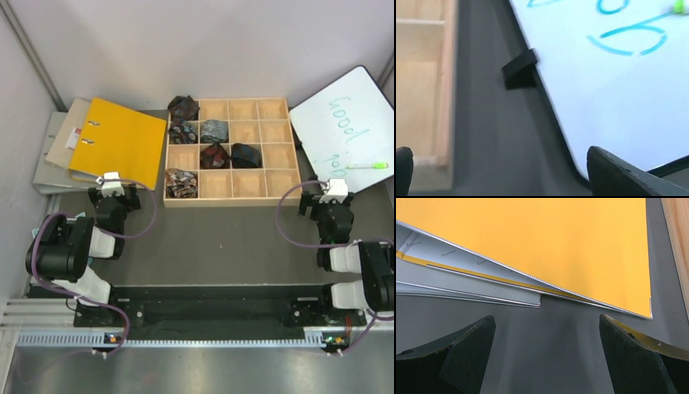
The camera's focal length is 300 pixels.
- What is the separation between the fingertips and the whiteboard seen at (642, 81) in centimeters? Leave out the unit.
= 10.8
